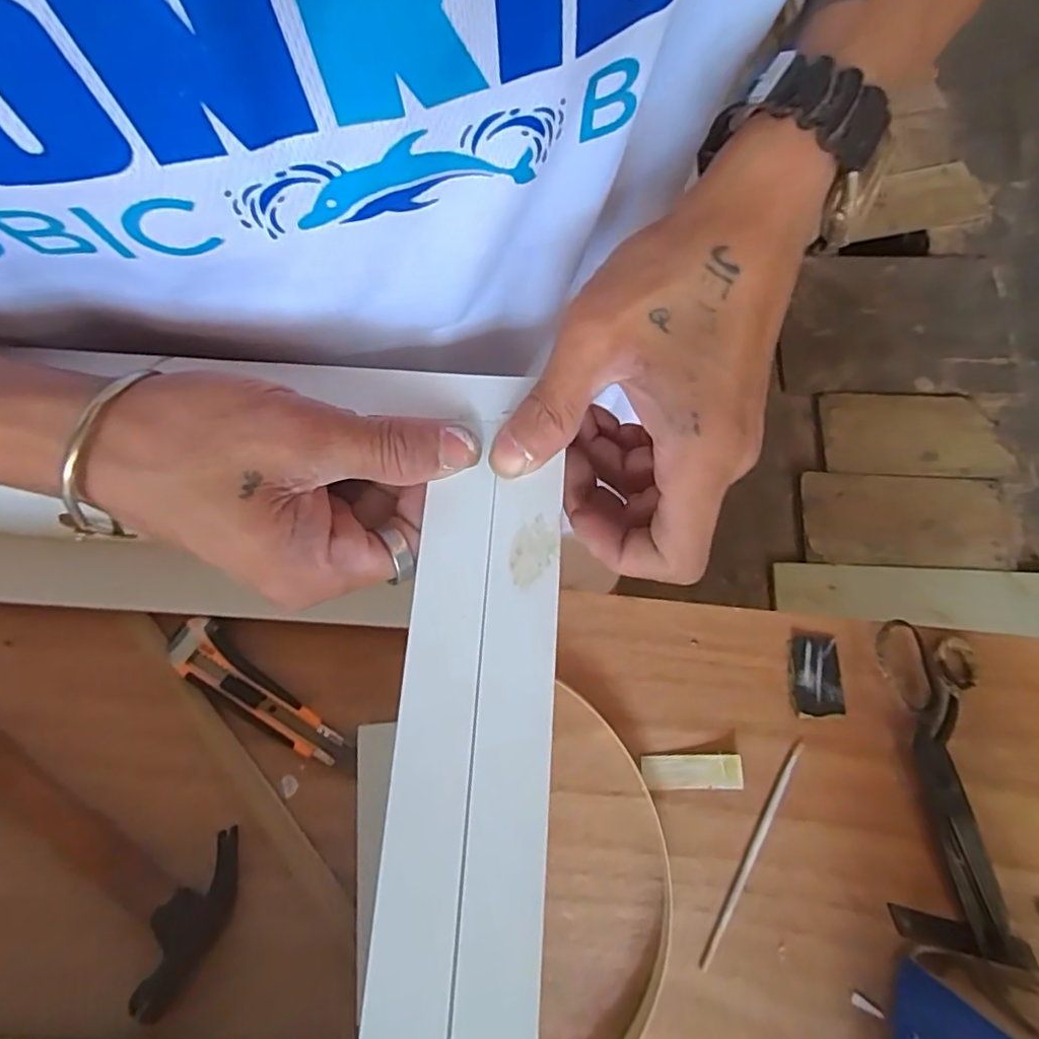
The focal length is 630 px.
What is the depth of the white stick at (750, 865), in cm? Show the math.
Endpoints: (799, 740), (702, 971)
Physical size ~ 17.7 cm
Size in the image = sqrt((799 - 702)**2 + (971 - 740)**2) = 251 px
Depth = focal length * physical size / size in the image = 630 * 17.7 / 251 = 44.4 cm
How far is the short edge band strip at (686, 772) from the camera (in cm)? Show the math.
Endpoints: (641, 773), (743, 771)
Physical size ~ 7.5 cm
Size in the image = sqrt((743 - 641)**2 + (773 - 771)**2) = 102 px
Depth = focal length * physical size / size in the image = 630 * 7.5 / 102 = 46.3 cm
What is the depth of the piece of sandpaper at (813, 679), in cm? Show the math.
Endpoints: (811, 631), (819, 717)
Physical size ~ 6.6 cm
Size in the image = sqrt((819 - 811)**2 + (717 - 631)**2) = 86 px
Depth = focal length * physical size / size in the image = 630 * 6.6 / 86 = 48.3 cm
